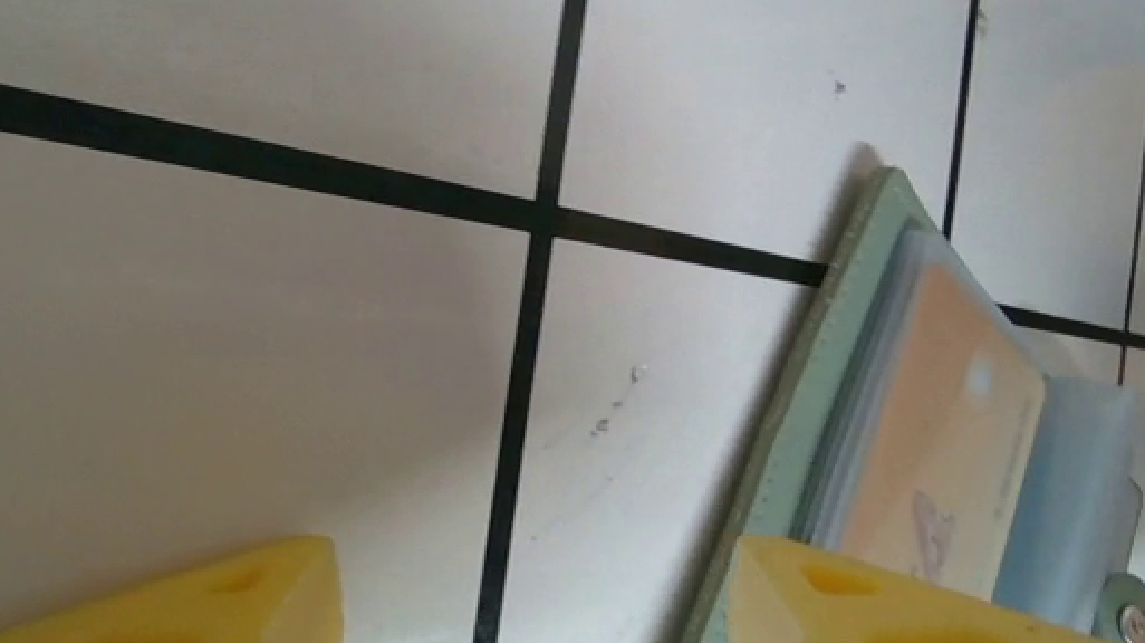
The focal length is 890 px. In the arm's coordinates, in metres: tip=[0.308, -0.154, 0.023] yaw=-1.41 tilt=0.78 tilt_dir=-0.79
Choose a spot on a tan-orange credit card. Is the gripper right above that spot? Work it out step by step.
Tan-orange credit card: at (931, 516)
Going straight down, the gripper lands at: (457, 538)
Error right in the image ≈ 0.094 m
Error up in the image ≈ -0.014 m (as if seen from straight overhead; perspective puts the point's pixel above the landing spot)
Image right, in the arm's axes = (cos(yaw), sin(yaw)) = (cos(-1.41), sin(-1.41)) = (0.160, -0.987)
Image up, in the arm's axes = (-sin(yaw), cos(yaw)) = (0.987, 0.160)
Move = error right · image right + error up · image up = 0.094 · (0.160, -0.987) + (-0.014) · (0.987, 0.160) = (0.001, -0.095) m
Target = tip + move = (0.308, -0.154) + (0.001, -0.095) = (0.309, -0.249) m
Length of the move = √(0.001² + (-0.095)²) = 0.095 m
Lined up (within 0.02 m)? 0.095 ≥ 0.02, so no
